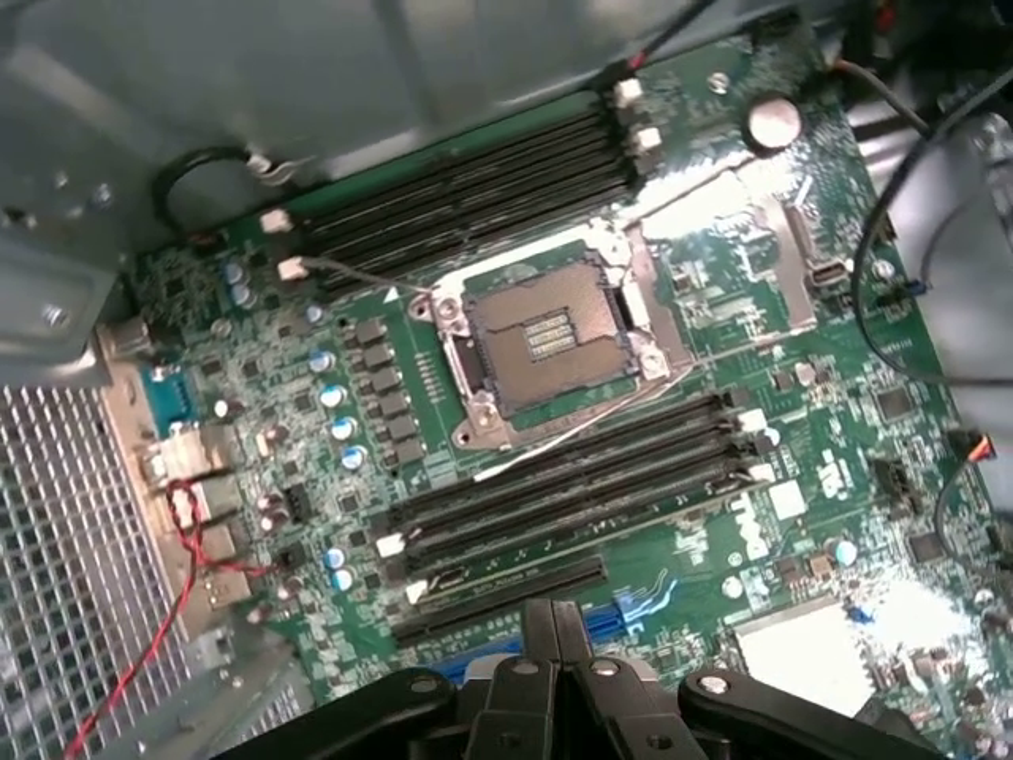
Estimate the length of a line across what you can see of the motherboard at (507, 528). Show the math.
True size ≈ 28.2 cm
Endpoints: (256, 623), (905, 380)
Size in pixels = √((905 - 256)² + (623 - 380)²) = 693 px
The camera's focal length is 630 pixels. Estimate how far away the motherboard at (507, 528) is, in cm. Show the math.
Depth = focal length · true size / size in pixels = 630 · 28.2 / 693 = 25.6 cm
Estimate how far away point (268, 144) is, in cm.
22.7
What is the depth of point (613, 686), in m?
0.101
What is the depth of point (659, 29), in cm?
23.2
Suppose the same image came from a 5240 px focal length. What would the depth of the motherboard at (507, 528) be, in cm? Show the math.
Depth = focal length · true size / size in pixels = 5240 · 28.2 / 693 = 213.2 cm
